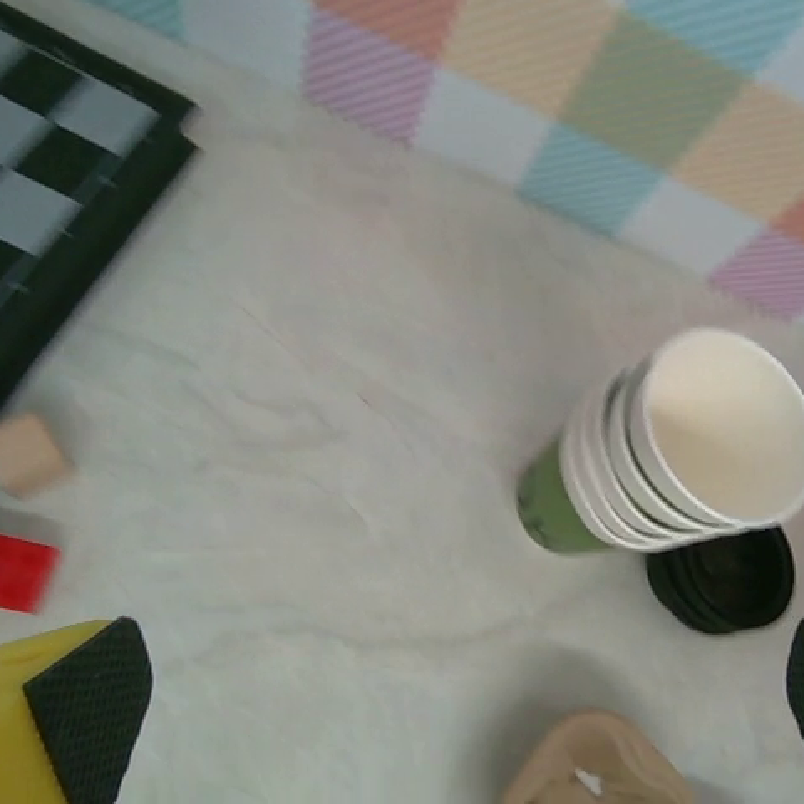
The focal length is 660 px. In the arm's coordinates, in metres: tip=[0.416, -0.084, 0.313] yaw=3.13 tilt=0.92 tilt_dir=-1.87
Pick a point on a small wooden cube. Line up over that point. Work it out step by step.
Small wooden cube: pixel (17, 453)
Spot straight below the gripper: (272, 682)
Offset right in the picture ≈ -0.135 m
Offset up in the picture ≈ 0.102 m
Picture right, in the arm's axes = (cos(yaw), sin(yaw)) = (cos(3.13), sin(3.13)) = (-1.000, 0.012)
Picture up, in the arm's axes = (-sin(yaw), cos(yaw)) = (-0.012, -1.000)
Move = offset right · picture right + offset up · picture up = -0.135 · (-1.000, 0.012) + 0.102 · (-0.012, -1.000) = (0.134, -0.104) m
New position = tip + move = (0.416, -0.084) + (0.134, -0.104) = (0.550, -0.188) m
Length of the move = √(0.134² + (-0.104)²) = 0.170 m
Lined up before the move (within 0.02 m)? 0.170 ≥ 0.02, so no
